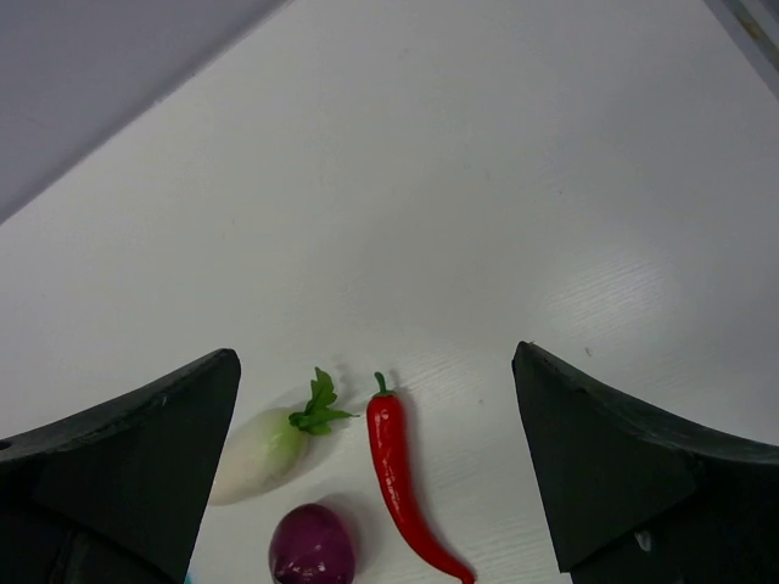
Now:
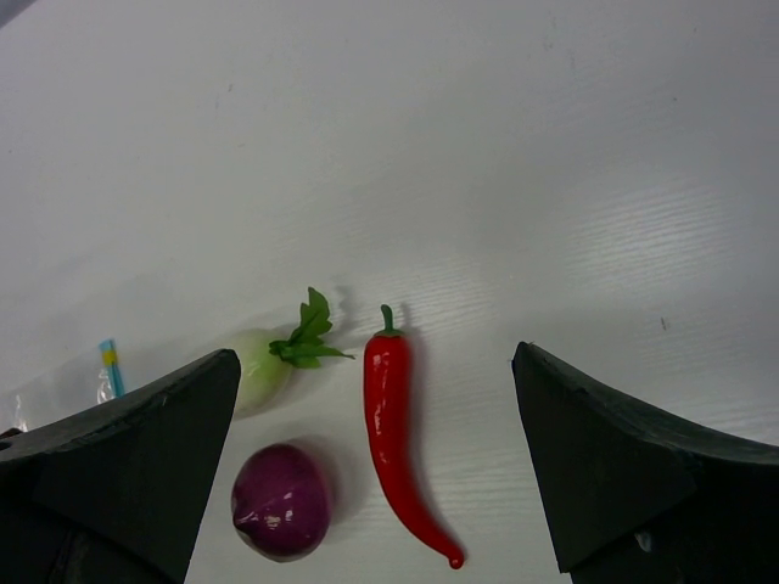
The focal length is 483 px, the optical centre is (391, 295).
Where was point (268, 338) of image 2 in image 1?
[287, 413]
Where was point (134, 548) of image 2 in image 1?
on the gripper
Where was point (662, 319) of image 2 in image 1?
[589, 349]
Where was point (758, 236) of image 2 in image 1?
[641, 278]
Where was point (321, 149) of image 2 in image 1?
[311, 258]
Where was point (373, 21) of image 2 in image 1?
[339, 160]
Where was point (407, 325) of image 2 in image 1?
[397, 386]
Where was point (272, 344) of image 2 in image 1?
[290, 417]
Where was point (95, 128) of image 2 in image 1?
[120, 265]
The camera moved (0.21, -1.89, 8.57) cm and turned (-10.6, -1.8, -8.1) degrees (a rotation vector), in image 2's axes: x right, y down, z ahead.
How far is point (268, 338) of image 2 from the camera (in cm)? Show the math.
Match in image 1: (287, 413)
Lens distortion: small
With the camera's turn undone = (287, 413) rotated by (10.6, 1.8, 8.1) degrees = (296, 307)
Shift in y = 307 - 338 = -31 px
Pixels from centre = 307 - 295 = 12 px
Depth = (focal length · move down - pixels from centre · move ahead) / shift = (483 · (-1.89) - 12 · 8.57) / (-31) = (-912.87 - 102.84) / (-31) = -1015.71 / (-31) = 32.8 cm
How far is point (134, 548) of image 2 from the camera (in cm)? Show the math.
Match in image 1: it moves with the camera, so can't triangulate
Depth ≈ 9.0 cm
